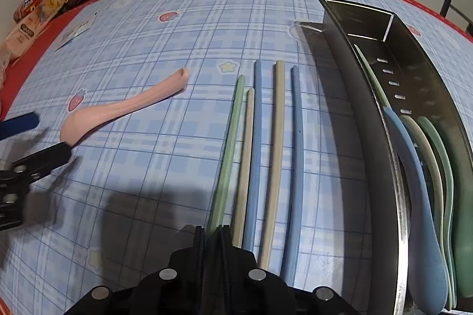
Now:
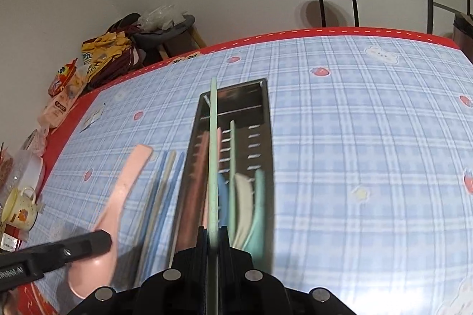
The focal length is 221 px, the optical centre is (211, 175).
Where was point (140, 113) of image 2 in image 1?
[170, 14]
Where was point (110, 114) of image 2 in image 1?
[108, 21]
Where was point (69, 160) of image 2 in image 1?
[38, 88]
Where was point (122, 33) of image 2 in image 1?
out of view
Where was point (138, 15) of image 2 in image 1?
out of view
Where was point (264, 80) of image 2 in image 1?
[394, 14]
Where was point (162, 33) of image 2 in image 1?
out of view
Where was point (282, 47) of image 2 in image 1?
out of view
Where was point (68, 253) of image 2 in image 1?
moved
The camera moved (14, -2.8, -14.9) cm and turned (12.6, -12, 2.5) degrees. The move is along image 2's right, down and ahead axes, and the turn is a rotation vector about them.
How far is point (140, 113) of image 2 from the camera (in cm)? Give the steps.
In image 1: (170, 14)
Lens distortion: too large to triangulate
Depth by eye ≈ 42.8 cm
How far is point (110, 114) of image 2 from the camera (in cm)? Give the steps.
In image 1: (108, 21)
Lens distortion: too large to triangulate
Depth by eye ≈ 50.2 cm
